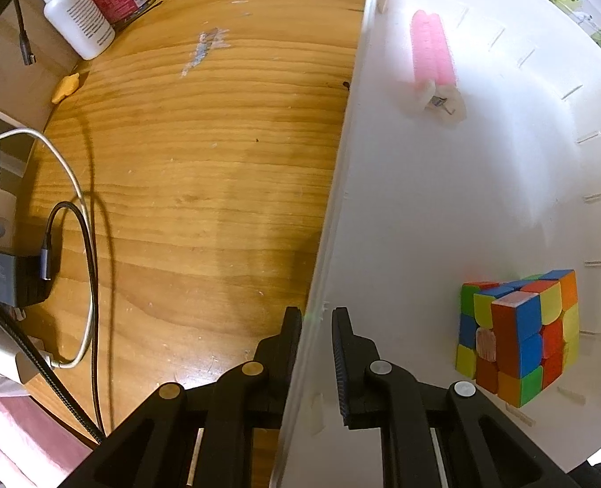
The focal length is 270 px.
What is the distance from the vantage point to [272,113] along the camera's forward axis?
0.604 ft

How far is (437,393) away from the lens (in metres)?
0.065

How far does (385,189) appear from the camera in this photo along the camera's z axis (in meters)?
0.151

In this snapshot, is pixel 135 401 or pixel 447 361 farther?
pixel 135 401

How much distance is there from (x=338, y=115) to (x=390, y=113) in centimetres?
4.2

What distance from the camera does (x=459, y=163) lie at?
151 mm

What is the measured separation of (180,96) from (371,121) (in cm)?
15.6

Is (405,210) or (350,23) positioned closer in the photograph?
(405,210)

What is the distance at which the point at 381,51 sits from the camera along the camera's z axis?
159mm

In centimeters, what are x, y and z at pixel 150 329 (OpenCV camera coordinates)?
(-11.2, 6.2, 17.3)

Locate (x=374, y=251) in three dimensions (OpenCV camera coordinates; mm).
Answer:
(41, 4, 149)

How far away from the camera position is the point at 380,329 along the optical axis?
145 mm

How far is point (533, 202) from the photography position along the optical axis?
0.482ft

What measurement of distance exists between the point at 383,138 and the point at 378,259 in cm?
7.5

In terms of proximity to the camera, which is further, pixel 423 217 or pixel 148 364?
pixel 148 364

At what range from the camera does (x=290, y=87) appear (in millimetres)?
186

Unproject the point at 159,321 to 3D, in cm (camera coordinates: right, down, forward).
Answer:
(-10.3, 5.6, 17.3)

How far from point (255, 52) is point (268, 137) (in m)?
0.091

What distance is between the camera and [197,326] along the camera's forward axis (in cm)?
17.3

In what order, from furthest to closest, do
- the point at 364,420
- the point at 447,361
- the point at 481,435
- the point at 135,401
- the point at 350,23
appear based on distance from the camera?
the point at 350,23 → the point at 135,401 → the point at 447,361 → the point at 364,420 → the point at 481,435

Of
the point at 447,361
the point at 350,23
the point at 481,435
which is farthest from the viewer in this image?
the point at 350,23

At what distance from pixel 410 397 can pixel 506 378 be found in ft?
0.270

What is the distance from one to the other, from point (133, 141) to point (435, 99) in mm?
234
